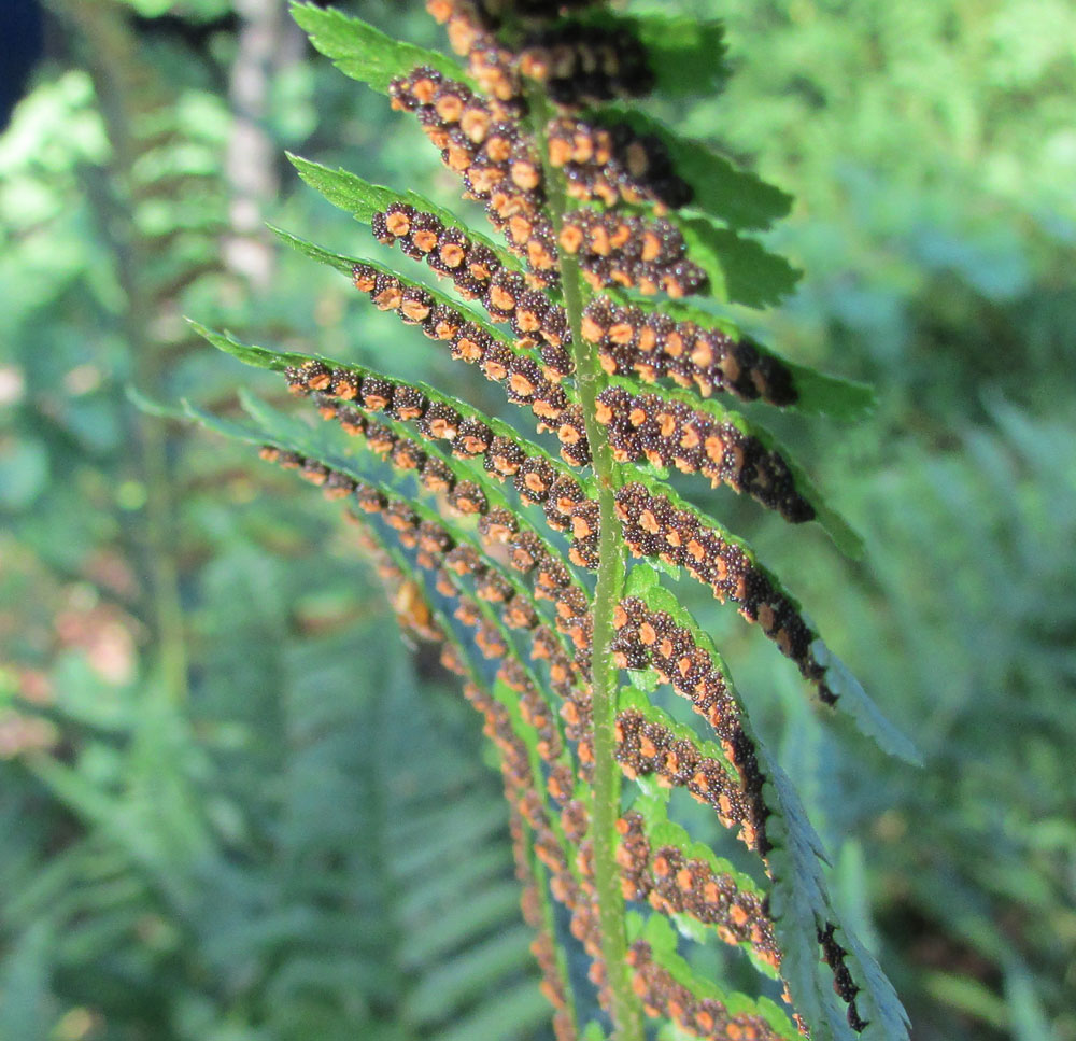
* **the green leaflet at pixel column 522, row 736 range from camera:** 0.07 meters
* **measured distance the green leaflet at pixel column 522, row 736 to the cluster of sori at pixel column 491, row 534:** 0.01 meters
